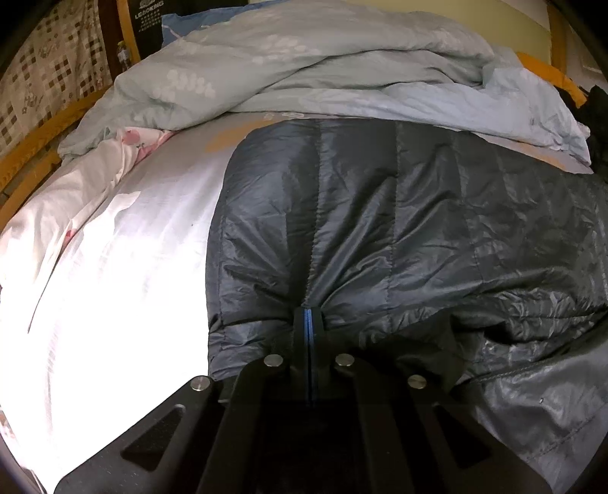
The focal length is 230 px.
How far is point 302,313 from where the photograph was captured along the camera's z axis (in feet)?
0.37

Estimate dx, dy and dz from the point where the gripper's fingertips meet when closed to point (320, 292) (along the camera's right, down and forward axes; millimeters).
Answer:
(10, -14, -9)

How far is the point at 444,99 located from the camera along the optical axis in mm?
293

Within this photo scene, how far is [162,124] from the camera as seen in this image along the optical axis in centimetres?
40.4

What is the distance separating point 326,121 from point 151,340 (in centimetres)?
18.2

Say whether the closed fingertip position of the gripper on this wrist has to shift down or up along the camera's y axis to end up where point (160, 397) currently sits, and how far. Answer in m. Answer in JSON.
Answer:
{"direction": "down", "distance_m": 0.049}

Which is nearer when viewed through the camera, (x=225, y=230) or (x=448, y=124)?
(x=225, y=230)

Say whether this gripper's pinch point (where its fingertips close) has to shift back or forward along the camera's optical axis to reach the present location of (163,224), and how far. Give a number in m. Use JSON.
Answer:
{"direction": "forward", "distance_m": 0.073}

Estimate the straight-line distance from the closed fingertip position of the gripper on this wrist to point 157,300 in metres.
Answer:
0.11

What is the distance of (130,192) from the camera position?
0.28 meters

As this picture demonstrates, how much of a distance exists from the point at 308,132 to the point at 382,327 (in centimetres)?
11.9

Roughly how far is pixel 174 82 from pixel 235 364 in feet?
1.82

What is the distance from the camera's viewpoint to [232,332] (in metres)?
0.11

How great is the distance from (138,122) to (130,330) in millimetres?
510

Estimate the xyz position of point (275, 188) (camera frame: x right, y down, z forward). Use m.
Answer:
(-0.015, -0.034, 0.120)

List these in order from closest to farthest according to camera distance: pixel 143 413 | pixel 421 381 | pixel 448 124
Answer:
pixel 421 381 → pixel 143 413 → pixel 448 124

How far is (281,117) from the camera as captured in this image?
1.221ft

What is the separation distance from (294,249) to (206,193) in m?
0.16

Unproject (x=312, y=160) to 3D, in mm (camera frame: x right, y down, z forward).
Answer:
(5, -52, 124)

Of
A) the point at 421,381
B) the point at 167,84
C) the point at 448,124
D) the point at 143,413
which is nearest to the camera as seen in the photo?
the point at 421,381

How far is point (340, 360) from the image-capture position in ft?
0.26

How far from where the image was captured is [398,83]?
0.34 metres

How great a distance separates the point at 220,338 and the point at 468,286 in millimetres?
139

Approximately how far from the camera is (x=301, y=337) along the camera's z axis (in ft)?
0.30

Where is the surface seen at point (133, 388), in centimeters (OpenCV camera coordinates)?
(-10.7, 8.6, 10.0)

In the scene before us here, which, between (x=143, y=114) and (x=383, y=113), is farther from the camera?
(x=143, y=114)
